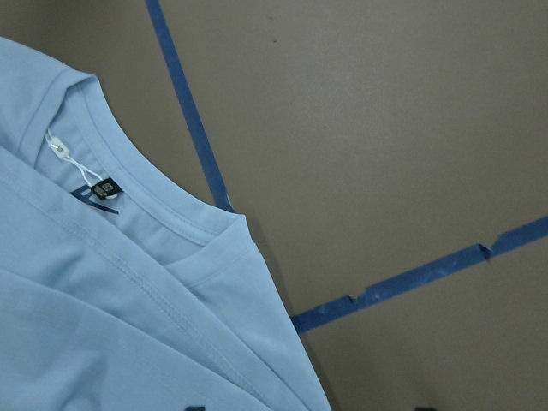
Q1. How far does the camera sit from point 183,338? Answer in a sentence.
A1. Relative to the camera, point 183,338 sits at a depth of 0.221 meters.

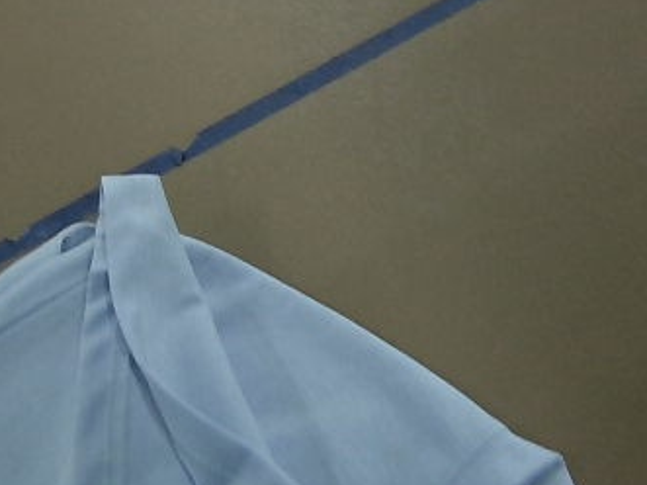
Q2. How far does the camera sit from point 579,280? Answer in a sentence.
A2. Relative to the camera, point 579,280 sits at a depth of 0.335 meters.

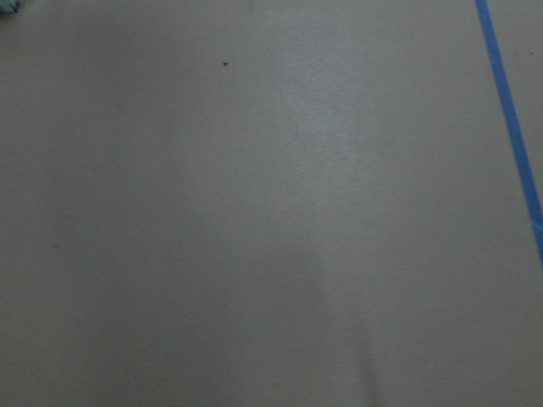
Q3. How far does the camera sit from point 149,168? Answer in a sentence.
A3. Relative to the camera, point 149,168 sits at a depth of 0.273 meters.

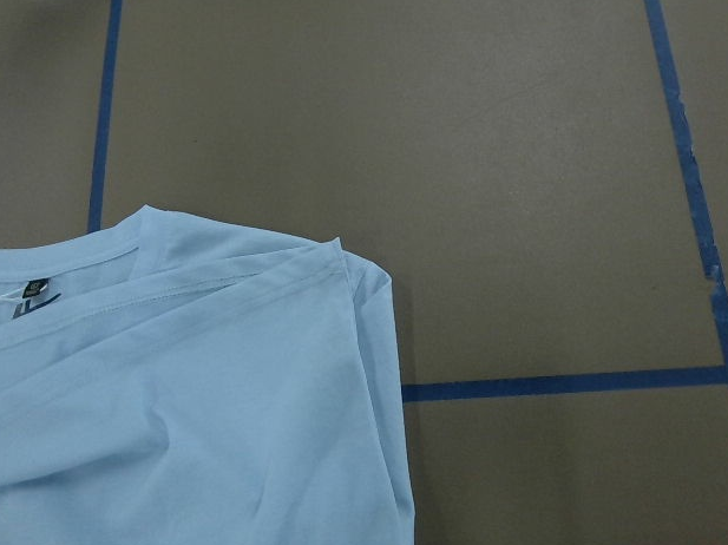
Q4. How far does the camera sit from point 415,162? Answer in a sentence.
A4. Relative to the camera, point 415,162 sits at a depth of 0.364 meters.

